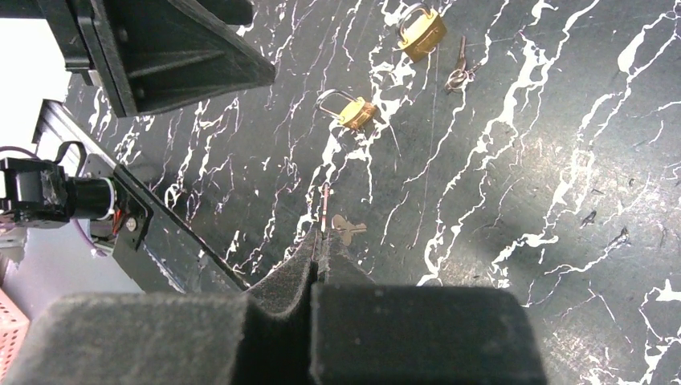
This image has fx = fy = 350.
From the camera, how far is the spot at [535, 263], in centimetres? That's 25.4 centimetres.
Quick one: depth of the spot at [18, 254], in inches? I'd estimate 28.3 inches.
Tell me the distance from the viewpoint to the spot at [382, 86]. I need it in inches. Estimated at 12.6 inches.
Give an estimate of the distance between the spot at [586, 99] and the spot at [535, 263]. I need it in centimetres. They're about 12.2 centimetres apart.
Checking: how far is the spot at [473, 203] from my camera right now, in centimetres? I'd say 27.7 centimetres.
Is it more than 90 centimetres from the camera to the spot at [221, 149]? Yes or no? No.
